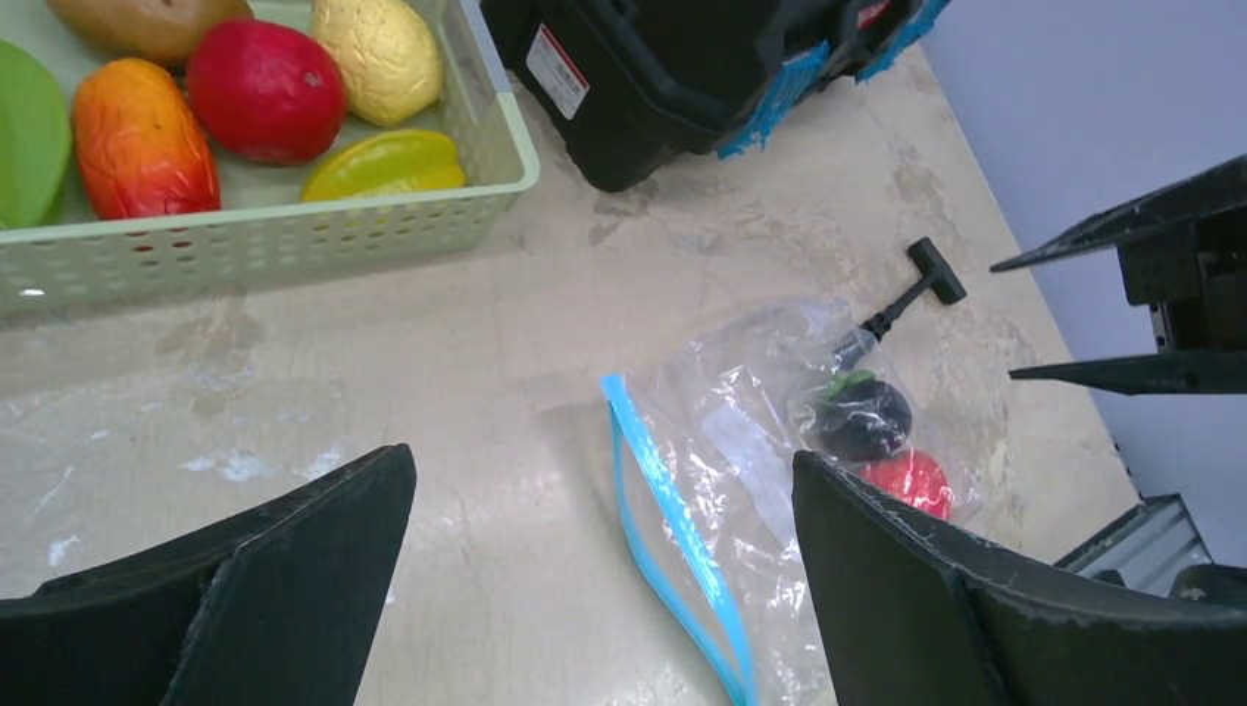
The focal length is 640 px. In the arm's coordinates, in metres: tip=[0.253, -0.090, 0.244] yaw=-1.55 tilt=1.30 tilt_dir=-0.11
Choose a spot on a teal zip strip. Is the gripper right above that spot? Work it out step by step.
Teal zip strip: at (630, 430)
Going straight down, the gripper lands at: (423, 565)
Error right in the picture ≈ 0.097 m
Error up in the picture ≈ 0.075 m
Picture right, in the arm's axes = (cos(yaw), sin(yaw)) = (cos(-1.55), sin(-1.55)) = (0.021, -1.000)
Picture up, in the arm's axes = (-sin(yaw), cos(yaw)) = (1.000, 0.021)
Move = error right * picture right + error up * picture up = 0.097 * (0.021, -1.000) + 0.075 * (1.000, 0.021) = (0.077, -0.095) m
Target = tip + move = (0.253, -0.090) + (0.077, -0.095) = (0.330, -0.185) m
Distance to move = sqrt(0.077^2 + (-0.095)^2) = 0.122 m
Lined up (within 0.02 m)? 0.122 >= 0.02, so no
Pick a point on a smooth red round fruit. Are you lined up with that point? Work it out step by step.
Smooth red round fruit: at (266, 88)
Going straight down, the gripper lands at: (423, 565)
Error right in the picture ≈ -0.121 m
Error up in the picture ≈ 0.216 m
Picture right, in the arm's axes = (cos(yaw), sin(yaw)) = (cos(-1.55), sin(-1.55)) = (0.021, -1.000)
Picture up, in the arm's axes = (-sin(yaw), cos(yaw)) = (1.000, 0.021)
Move = error right * picture right + error up * picture up = -0.121 * (0.021, -1.000) + 0.216 * (1.000, 0.021) = (0.213, 0.126) m
Target = tip + move = (0.253, -0.090) + (0.213, 0.126) = (0.466, 0.036) m
Distance to move = sqrt(0.213^2 + 0.126^2) = 0.247 m
Lined up (within 0.02 m)? 0.247 >= 0.02, so no
